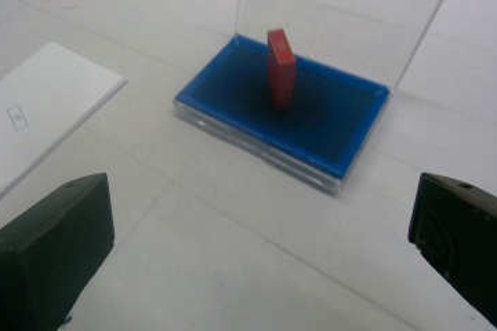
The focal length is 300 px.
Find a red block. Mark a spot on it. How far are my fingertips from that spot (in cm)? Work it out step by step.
Where the fingertips would meet: pixel (256, 182), depth ≈ 11.2 cm
Red block: pixel (280, 66), depth ≈ 17.9 cm
Forward = object depth - fingertip depth = 17.9 - 11.2 = 6.7 cm
Right of the fingertips ≈ 2.0 cm
Down from the fingertips ≈ -6.5 cm
Distance = √(forward² + right² + down²) = √(6.7² + 2.0² + (-6.5)²) = 9.5 cm
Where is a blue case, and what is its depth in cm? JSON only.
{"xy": [326, 130], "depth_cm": 19.8}
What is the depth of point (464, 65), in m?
0.23
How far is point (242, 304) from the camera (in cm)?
16.3
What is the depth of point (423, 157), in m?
0.20
